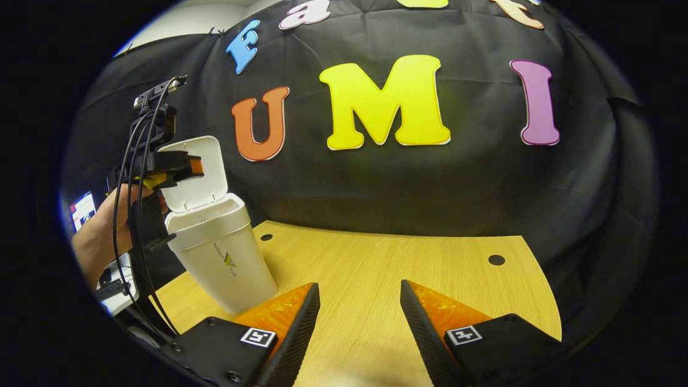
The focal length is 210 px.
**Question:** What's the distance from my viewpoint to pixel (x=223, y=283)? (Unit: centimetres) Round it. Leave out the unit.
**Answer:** 34

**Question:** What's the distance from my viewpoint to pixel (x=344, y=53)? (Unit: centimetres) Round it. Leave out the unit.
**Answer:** 48

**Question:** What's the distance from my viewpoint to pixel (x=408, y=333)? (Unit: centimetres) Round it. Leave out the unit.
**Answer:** 30

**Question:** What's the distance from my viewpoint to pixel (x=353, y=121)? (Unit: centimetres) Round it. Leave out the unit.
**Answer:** 53

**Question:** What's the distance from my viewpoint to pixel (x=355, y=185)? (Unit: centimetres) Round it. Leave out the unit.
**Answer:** 62

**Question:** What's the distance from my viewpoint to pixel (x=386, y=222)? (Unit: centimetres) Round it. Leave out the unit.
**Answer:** 65

